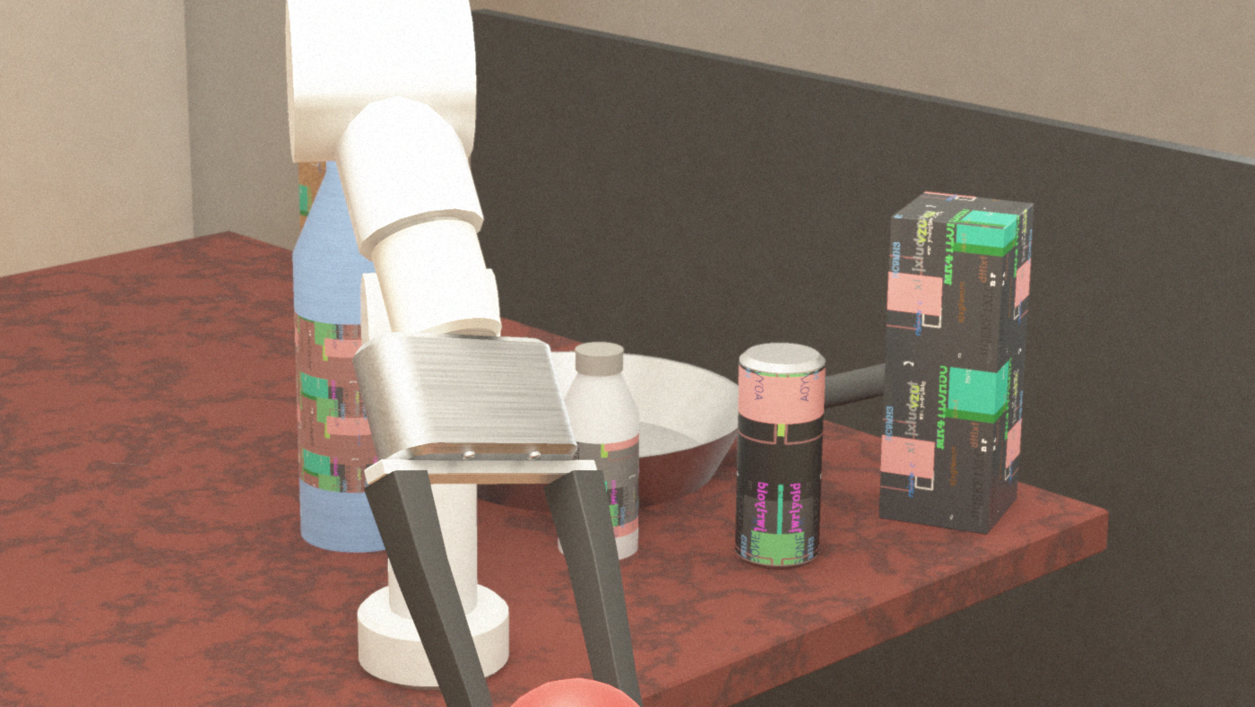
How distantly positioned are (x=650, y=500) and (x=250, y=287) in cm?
62.8

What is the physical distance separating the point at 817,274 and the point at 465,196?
1.31m

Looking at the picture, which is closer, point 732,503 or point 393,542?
point 393,542

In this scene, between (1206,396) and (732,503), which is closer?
(732,503)

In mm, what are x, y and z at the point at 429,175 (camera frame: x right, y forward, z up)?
(-76, 987, 68)

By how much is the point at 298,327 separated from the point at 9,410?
38.3 cm

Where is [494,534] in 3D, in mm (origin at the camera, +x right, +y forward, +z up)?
(-86, 1656, -116)

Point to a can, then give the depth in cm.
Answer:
(779, 455), 157.6 cm

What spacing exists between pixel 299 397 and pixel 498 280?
1.00 metres

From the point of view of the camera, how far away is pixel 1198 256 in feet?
6.51

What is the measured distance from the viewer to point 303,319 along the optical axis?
1.59 m

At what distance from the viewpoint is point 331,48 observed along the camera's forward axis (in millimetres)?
991

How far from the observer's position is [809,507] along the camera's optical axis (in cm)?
159.3

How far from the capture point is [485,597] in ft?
4.81

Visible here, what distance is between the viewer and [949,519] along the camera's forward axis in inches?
65.75

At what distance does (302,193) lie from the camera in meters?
5.08

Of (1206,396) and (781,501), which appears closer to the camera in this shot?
(781,501)

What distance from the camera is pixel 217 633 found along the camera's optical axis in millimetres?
1499
